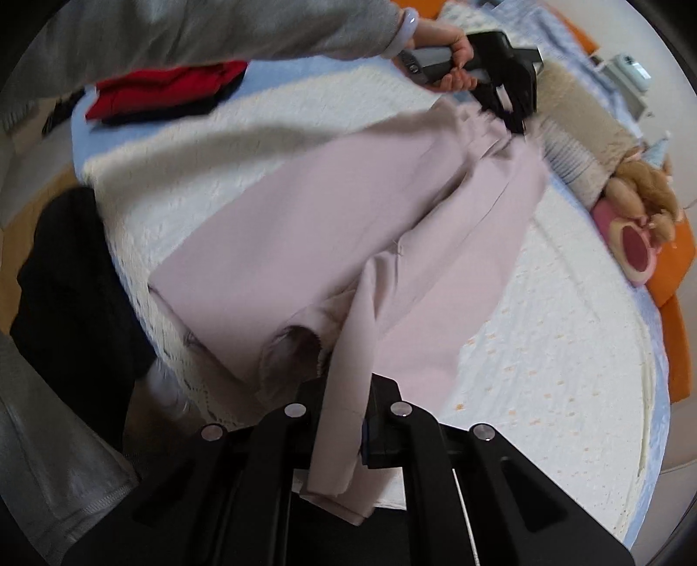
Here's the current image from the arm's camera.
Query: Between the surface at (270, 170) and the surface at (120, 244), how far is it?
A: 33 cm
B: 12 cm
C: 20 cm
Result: C: 20 cm
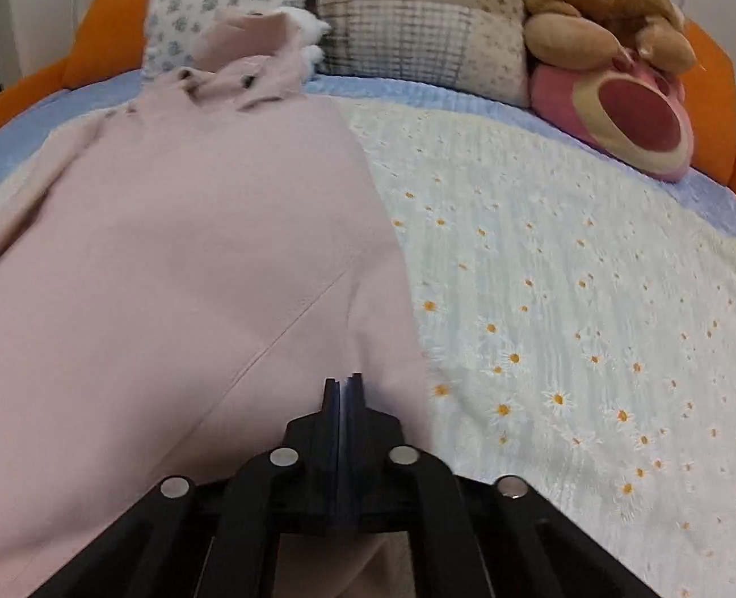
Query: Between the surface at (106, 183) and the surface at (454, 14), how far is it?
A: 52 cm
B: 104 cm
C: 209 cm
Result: A: 52 cm
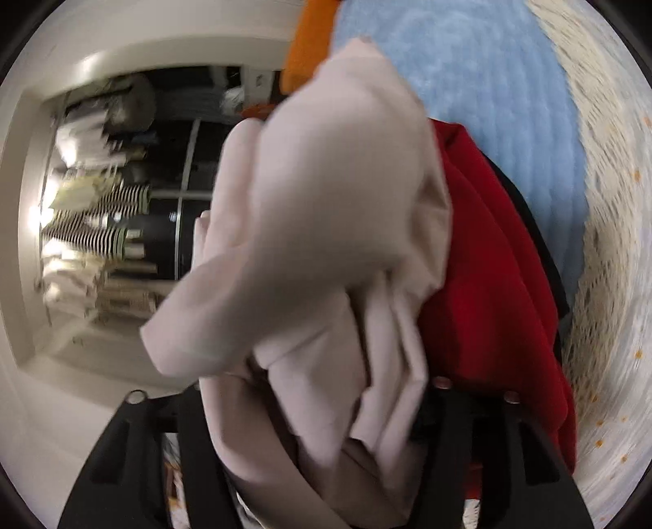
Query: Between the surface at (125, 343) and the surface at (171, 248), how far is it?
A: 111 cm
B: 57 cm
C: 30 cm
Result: A: 111 cm
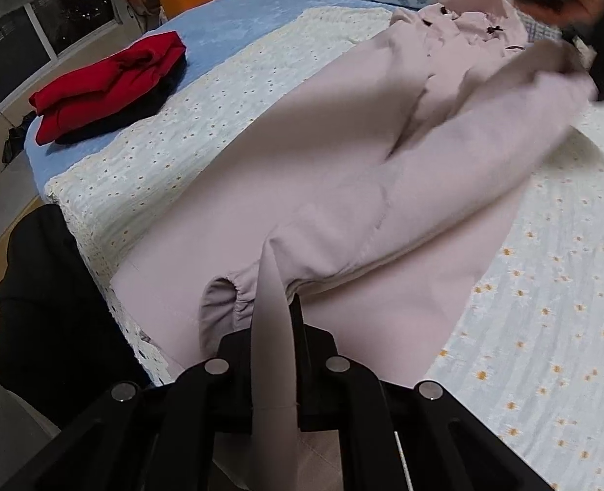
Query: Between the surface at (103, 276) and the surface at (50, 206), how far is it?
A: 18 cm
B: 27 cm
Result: A: 18 cm
